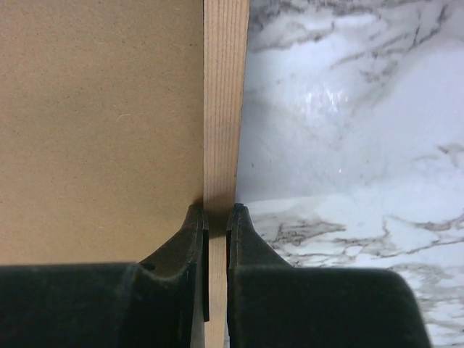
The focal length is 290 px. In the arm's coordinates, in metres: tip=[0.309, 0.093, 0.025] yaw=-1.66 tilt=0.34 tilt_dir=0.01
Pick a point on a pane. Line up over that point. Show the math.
Pane: at (350, 177)
Spot straight below the gripper: (223, 204)
Offset right in the image ≈ 0.067 m
Offset up in the image ≈ 0.015 m
Image right, in the arm's axes = (cos(yaw), sin(yaw)) = (cos(-1.66), sin(-1.66)) = (-0.089, -0.996)
Image up, in the arm's axes = (-sin(yaw), cos(yaw)) = (0.996, -0.089)
Move = offset right * image right + offset up * image up = 0.067 * (-0.089, -0.996) + 0.015 * (0.996, -0.089) = (0.009, -0.068) m
Target = tip + move = (0.309, 0.093) + (0.009, -0.068) = (0.318, 0.025) m
Length of the move = sqrt(0.009^2 + (-0.068)^2) = 0.069 m
Lined up to begin with (within 0.02 m)? 0.069 >= 0.02, so no
